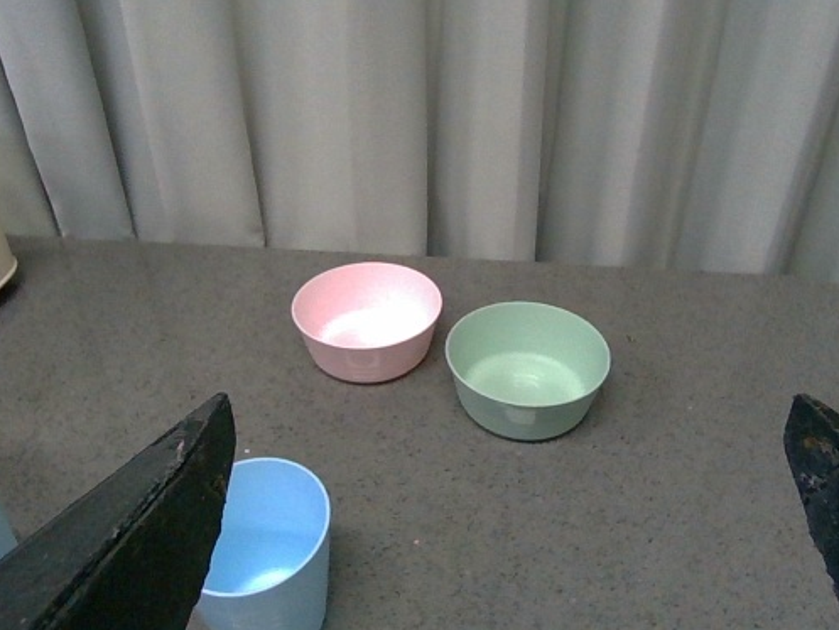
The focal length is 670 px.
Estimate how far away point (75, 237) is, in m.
0.720
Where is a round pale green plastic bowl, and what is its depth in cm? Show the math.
Location: (529, 363)
Opposite edges: (453, 371), (606, 371)
Apparent span = 606 - 453 = 153 px
Physical span: about 11.3 cm
Depth = focal length * physical span / apparent span = 670 * 11.3 / 153 = 49.5 cm
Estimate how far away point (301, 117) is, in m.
0.644
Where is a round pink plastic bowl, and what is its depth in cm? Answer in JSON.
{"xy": [363, 316], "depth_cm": 59.2}
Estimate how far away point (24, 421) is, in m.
0.487
